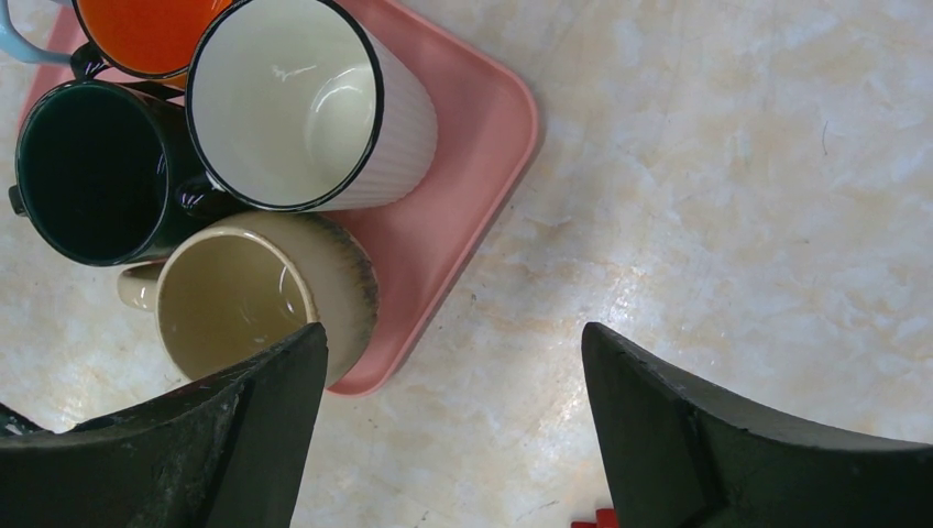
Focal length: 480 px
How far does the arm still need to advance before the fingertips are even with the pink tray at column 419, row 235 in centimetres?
12.0 centimeters
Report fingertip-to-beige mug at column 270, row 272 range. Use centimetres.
15.6 centimeters
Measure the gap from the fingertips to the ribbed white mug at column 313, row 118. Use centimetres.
20.1 centimeters
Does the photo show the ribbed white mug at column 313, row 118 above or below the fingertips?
above
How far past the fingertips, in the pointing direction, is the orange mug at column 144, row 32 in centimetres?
15.5 centimeters
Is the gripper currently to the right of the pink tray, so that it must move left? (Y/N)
Y
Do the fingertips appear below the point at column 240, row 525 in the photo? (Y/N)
N
